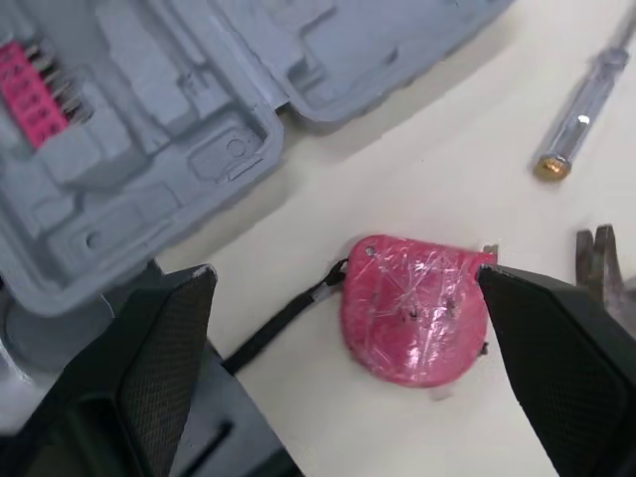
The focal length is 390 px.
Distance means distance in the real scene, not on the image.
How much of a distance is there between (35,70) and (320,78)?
121 mm

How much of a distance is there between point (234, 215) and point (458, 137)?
10.9 centimetres

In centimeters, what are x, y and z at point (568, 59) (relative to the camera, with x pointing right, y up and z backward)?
(12.5, 9.2, -18.7)

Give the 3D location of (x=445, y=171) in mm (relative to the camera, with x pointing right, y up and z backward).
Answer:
(59, 33, -176)

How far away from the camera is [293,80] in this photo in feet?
0.555

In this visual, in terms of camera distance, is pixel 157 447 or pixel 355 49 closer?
pixel 157 447

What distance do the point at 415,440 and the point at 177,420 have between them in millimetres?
116

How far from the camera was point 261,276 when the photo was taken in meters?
0.166

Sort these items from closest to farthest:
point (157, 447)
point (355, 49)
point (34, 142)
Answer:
point (157, 447) < point (34, 142) < point (355, 49)

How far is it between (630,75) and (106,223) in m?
0.256

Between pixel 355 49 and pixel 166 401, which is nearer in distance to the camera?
pixel 166 401

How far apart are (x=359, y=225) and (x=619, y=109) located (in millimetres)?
142

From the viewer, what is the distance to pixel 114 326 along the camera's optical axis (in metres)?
0.066

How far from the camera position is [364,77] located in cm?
17.5

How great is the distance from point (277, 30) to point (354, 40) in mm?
36

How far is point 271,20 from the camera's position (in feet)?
0.572

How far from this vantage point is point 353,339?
150mm

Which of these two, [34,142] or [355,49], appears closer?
[34,142]

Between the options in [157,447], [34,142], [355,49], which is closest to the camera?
[157,447]

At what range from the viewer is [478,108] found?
0.594ft

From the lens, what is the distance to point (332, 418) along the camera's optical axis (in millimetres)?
158

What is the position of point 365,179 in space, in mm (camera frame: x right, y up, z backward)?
(21, 29, -174)

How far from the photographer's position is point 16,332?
204 millimetres
